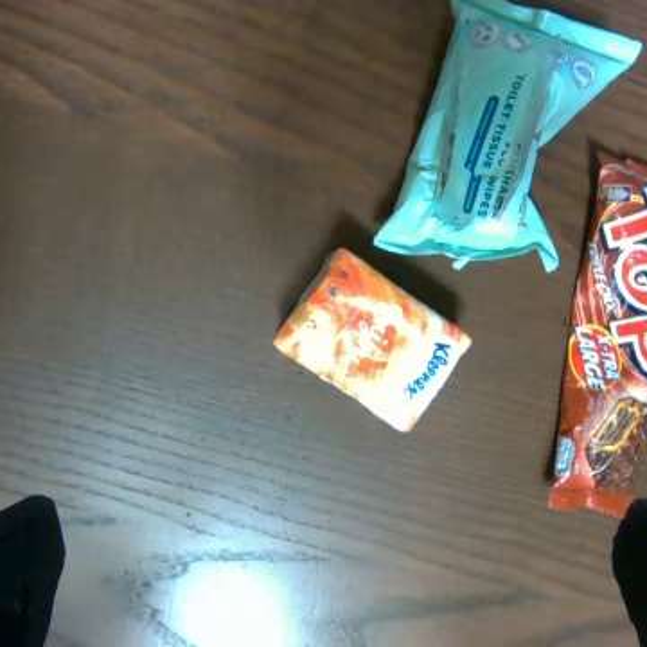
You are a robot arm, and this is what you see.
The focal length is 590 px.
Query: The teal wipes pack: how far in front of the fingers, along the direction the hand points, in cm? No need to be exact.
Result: 20 cm
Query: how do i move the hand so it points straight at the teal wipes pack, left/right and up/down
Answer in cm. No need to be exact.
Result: right: 8 cm, up: 6 cm
